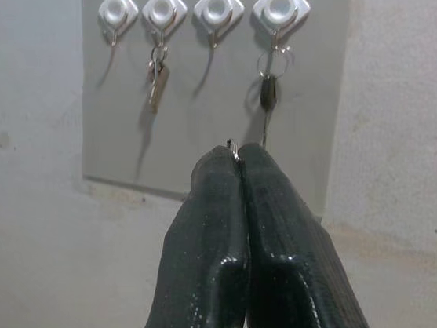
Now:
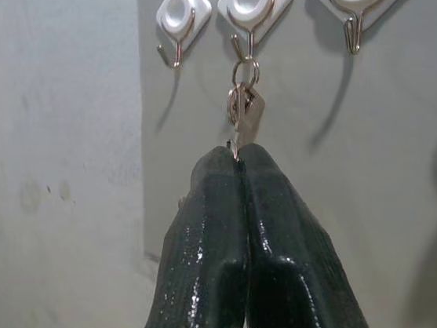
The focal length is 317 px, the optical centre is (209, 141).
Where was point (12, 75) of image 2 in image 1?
out of view
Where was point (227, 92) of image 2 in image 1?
[148, 63]
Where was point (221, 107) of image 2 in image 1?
[143, 72]
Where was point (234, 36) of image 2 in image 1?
[154, 31]
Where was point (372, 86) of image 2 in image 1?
[222, 64]
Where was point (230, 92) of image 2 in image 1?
[150, 63]
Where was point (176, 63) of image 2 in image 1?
[113, 43]
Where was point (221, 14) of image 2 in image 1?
[144, 16]
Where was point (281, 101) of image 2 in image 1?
[179, 70]
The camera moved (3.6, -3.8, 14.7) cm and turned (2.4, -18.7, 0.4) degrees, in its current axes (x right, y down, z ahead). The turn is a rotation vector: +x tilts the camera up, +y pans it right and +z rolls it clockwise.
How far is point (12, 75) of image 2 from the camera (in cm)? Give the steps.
Same point in image 1: out of view, so can't triangulate
Depth by eye ≈ 42.3 cm
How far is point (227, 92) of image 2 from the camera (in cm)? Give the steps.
Same point in image 1: (148, 63)
Lens distortion: small
With the camera's turn undone = (148, 63) rotated by (-2.4, 18.7, -0.4) degrees = (252, 78)
Disparity in x = 252 - 227 = 25 px
Pixels from centre = 252 - 209 = 43 px
Depth = (focal length · move right - pixels from centre · move ahead) / disparity = (317 · 3.6 - 43 · 14.7) / 25 = (1141.2 - 632.1) / 25 = 509.1 / 25 = 20.4 cm
